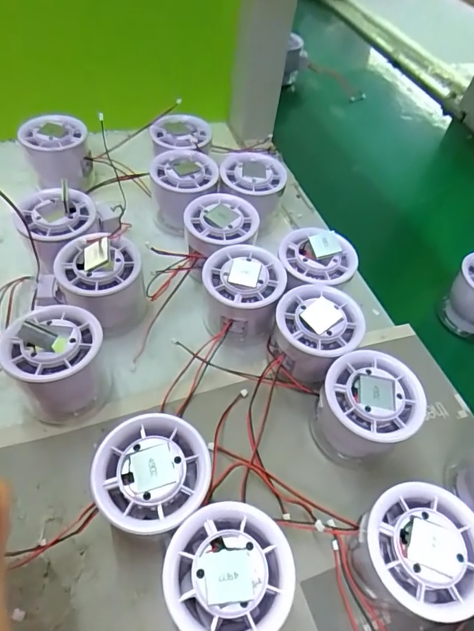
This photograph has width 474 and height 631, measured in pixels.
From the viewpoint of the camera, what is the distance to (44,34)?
0.257 m

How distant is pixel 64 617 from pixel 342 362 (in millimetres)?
200

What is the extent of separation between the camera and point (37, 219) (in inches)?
12.79

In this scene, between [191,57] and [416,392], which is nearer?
[416,392]

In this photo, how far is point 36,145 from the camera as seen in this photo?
387mm

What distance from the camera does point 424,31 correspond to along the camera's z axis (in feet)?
3.143

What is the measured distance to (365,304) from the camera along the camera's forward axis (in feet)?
1.232

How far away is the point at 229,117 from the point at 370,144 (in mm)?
281

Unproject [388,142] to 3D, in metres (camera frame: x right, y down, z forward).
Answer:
(0.233, -0.267, 0.678)

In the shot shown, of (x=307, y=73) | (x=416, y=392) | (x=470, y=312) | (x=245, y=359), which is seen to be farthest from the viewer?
(x=307, y=73)

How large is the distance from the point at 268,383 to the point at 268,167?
199 millimetres

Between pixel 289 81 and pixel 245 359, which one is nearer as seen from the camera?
pixel 245 359

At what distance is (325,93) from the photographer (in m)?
0.600

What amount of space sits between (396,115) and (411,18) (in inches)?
18.03

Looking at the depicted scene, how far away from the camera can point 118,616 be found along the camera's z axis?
0.224m

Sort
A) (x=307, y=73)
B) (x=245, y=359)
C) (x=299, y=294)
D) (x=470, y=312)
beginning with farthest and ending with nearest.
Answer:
(x=307, y=73) > (x=470, y=312) > (x=245, y=359) > (x=299, y=294)

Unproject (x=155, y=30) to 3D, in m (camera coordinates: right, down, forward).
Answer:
(-0.043, -0.151, 0.233)

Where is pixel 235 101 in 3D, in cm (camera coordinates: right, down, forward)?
(-0.2, -23.9, 49.1)

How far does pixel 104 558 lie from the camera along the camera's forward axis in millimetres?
239

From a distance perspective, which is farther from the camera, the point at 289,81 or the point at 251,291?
the point at 289,81

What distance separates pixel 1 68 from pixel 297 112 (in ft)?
1.382

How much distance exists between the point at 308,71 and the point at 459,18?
587 millimetres

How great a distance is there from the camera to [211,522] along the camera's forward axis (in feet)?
0.685
